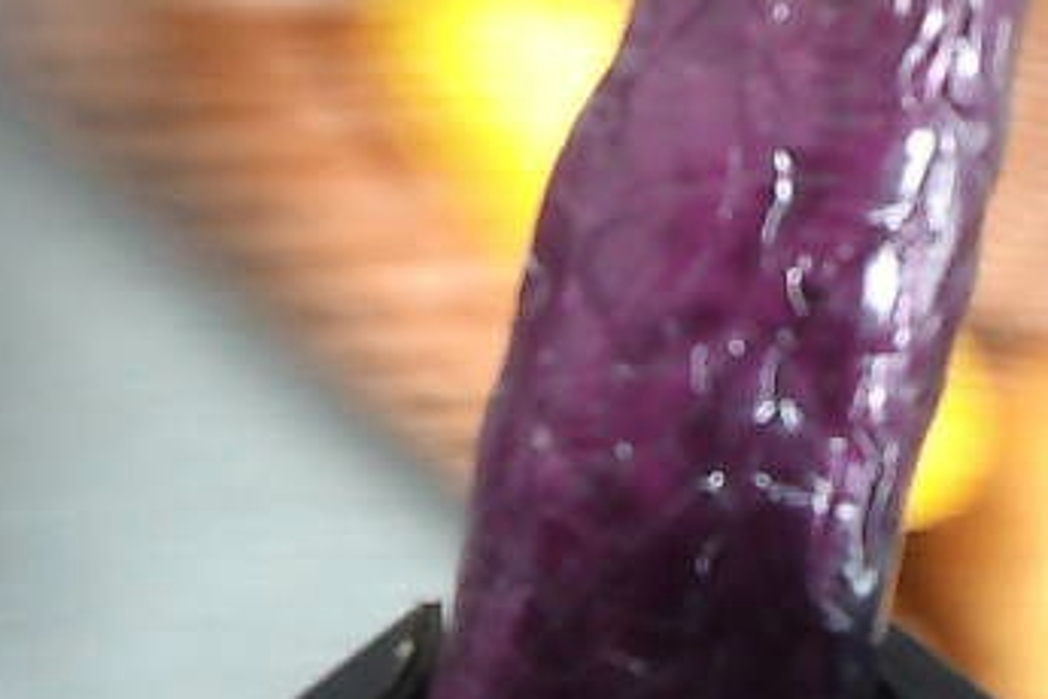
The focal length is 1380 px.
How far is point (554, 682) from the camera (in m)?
0.102
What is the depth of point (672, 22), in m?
0.102
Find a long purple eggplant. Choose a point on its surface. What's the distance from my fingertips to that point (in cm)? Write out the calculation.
Where the fingertips would meet: pixel (632, 645), depth ~ 13.3 cm
Long purple eggplant: pixel (748, 281), depth ~ 9.8 cm
Ahead = object depth - fingertip depth = 9.8 - 13.3 = -3.5 cm
Right of the fingertips ~ 0.8 cm
Down from the fingertips ~ -3.3 cm
Distance = sqrt(ahead**2 + right**2 + down**2) = sqrt((-3.5)**2 + 0.8**2 + (-3.3)**2) = 4.9 cm
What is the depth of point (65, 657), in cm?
31.6
